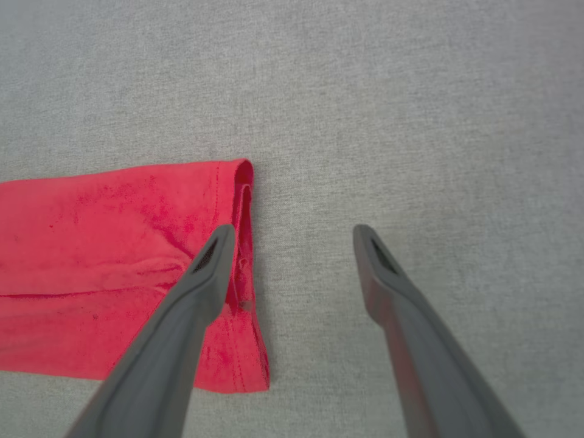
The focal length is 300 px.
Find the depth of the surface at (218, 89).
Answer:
20.5 cm
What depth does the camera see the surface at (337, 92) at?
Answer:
18.9 cm
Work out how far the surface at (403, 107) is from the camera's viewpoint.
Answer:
18.0 cm
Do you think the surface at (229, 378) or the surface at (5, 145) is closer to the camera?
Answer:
the surface at (229, 378)
